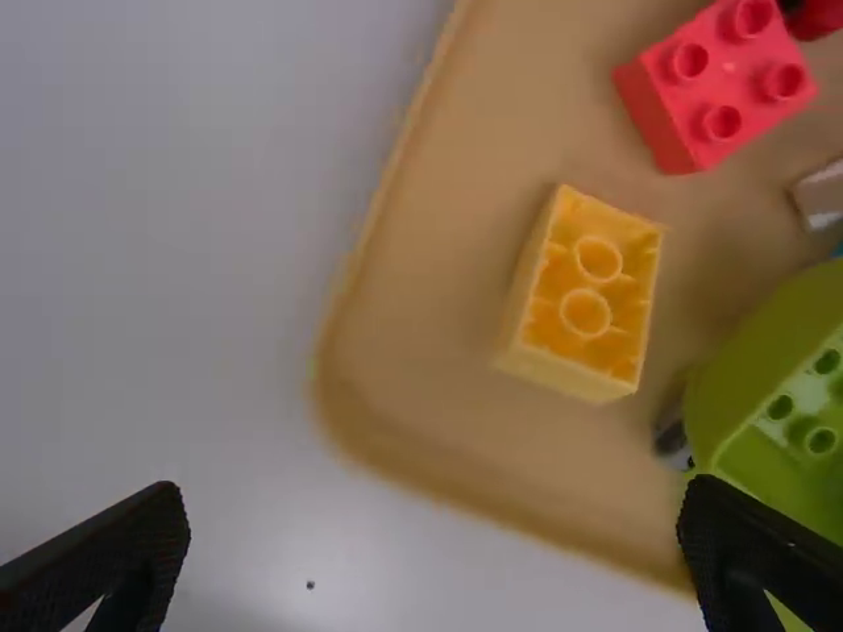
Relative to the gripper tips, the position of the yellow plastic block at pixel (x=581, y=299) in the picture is higher.
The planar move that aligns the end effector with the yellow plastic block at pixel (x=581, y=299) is 4 cm right and 2 cm up.
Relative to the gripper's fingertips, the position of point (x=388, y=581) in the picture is lower.
